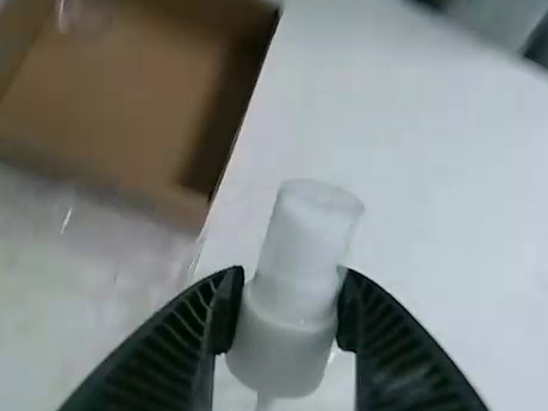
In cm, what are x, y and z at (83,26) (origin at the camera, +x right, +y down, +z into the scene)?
(-11.9, -11.2, 35.2)

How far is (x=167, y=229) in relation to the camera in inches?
13.02

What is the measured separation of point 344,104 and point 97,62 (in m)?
0.164

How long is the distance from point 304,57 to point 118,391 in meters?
0.324

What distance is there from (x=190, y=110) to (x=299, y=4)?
12.1cm

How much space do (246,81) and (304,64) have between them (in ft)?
0.148

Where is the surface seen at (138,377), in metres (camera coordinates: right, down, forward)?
(-0.024, 0.031, 0.097)

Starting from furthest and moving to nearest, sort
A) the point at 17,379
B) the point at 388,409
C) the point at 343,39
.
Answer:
1. the point at 343,39
2. the point at 17,379
3. the point at 388,409

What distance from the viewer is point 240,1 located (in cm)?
34.9

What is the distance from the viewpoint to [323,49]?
0.388 meters

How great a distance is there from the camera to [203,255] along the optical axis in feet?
1.084

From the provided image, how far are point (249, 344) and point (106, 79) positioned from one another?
26.1 centimetres

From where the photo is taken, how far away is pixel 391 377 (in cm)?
9.7

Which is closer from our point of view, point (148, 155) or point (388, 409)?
point (388, 409)

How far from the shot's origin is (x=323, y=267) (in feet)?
0.416

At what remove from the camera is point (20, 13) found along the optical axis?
32.1 cm

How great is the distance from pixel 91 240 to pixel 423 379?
26.1 cm

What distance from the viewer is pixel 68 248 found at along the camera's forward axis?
1.036 feet

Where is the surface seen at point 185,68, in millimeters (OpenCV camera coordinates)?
(-58, -90, 360)

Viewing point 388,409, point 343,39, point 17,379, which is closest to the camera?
point 388,409

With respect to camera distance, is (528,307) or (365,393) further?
(528,307)

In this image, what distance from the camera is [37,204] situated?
319mm
